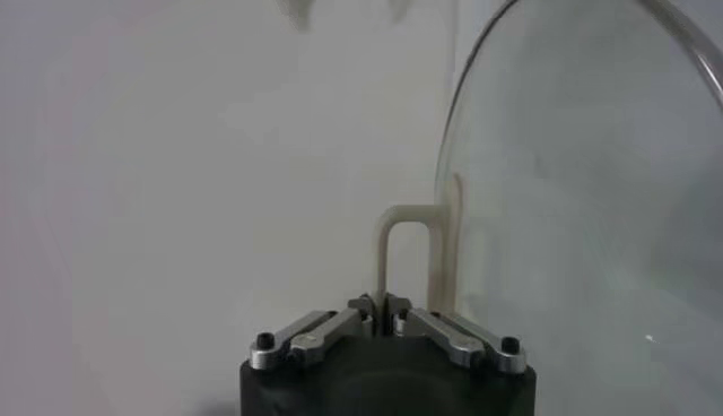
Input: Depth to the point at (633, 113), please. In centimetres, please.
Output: 21.2
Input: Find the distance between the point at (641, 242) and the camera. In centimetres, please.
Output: 20.7
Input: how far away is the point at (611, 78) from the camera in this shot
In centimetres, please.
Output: 22.9
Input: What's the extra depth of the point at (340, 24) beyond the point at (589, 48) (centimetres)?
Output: 24.9
